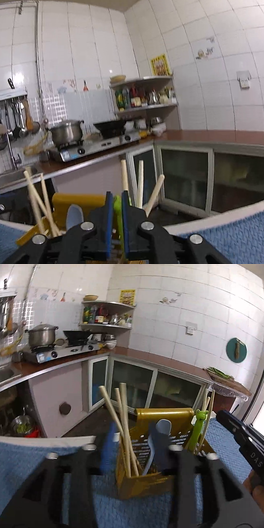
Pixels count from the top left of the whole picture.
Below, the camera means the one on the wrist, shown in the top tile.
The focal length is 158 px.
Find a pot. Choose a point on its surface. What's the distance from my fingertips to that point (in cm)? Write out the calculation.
Where the fingertips would meet: pixel (116, 197), depth ≈ 12.9 cm
Pot: pixel (67, 132), depth ≈ 111.5 cm
Forward = object depth - fingertip depth = 111.5 - 12.9 = 98.6 cm
Right of the fingertips ≈ -35.8 cm
Down from the fingertips ≈ -20.0 cm
Distance = sqrt(forward^2 + right^2 + down^2) = sqrt(98.6^2 + (-35.8)^2 + (-20.0)^2) = 106.8 cm
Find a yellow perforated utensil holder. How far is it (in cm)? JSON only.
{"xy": [77, 200], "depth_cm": 19.6}
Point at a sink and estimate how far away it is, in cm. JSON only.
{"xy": [5, 178], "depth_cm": 93.2}
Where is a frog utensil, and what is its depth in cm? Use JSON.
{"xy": [117, 203], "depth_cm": 11.8}
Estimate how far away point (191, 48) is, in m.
1.272
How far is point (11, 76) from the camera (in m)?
1.119
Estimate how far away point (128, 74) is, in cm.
190.3
